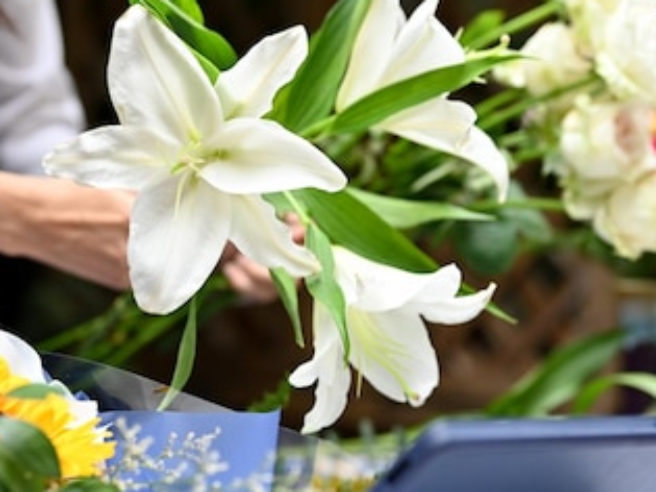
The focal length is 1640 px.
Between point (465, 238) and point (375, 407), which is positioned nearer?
point (465, 238)

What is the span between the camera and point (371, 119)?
764 millimetres

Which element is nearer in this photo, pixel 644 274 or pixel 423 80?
pixel 423 80

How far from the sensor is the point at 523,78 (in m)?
1.10

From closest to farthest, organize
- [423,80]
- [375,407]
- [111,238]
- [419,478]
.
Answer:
[419,478]
[423,80]
[111,238]
[375,407]

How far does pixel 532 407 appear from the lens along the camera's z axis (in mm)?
1444

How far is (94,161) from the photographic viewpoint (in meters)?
0.66

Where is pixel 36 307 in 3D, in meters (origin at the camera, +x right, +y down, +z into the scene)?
(-0.67, 0.14, 3.74)

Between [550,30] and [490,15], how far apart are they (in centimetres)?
4

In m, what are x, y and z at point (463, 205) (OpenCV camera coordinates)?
(0.10, -0.03, 1.18)

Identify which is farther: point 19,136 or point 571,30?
point 19,136

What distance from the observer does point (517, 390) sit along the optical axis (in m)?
1.45

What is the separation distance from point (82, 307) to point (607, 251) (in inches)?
99.1

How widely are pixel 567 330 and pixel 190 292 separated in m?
2.90

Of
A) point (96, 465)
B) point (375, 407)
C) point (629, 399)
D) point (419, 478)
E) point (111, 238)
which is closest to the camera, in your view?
point (419, 478)

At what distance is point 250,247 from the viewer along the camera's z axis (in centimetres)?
70

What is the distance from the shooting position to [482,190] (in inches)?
47.2

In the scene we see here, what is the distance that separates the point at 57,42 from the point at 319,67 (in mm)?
649

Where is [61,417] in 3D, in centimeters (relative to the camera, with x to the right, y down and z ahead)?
(-10, 6, 61)

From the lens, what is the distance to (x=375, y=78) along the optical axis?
761 mm

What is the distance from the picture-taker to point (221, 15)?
390cm

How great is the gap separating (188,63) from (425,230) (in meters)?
0.54

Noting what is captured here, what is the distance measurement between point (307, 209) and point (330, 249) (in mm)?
27
